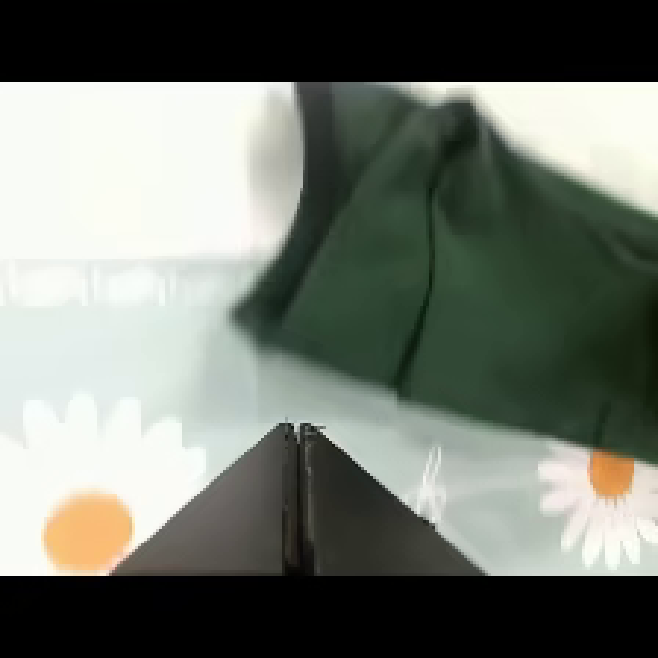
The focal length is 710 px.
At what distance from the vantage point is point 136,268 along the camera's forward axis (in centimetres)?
32.8

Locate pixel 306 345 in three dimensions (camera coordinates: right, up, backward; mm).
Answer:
(0, -2, -360)

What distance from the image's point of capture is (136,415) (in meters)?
0.322

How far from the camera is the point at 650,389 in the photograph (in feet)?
1.500

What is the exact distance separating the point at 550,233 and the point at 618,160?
0.077 meters

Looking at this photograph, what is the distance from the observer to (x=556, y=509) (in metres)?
0.420

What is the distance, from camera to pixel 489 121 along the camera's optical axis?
414 millimetres

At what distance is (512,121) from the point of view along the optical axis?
0.422 meters

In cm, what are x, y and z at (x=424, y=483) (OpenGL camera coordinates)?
(6.4, -7.8, -38.3)

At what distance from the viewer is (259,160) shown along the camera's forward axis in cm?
35.6

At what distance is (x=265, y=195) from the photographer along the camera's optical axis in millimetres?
356

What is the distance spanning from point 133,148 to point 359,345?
14.9 cm

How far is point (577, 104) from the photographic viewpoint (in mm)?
443

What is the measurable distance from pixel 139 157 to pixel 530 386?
25.4cm

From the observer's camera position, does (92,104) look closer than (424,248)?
Yes

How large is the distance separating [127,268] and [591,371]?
11.30 inches

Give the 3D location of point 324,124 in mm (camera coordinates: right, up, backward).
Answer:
(9, 113, -371)

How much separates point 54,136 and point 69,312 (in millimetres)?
80

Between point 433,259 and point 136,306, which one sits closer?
point 136,306

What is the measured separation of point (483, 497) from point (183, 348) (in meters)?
0.191
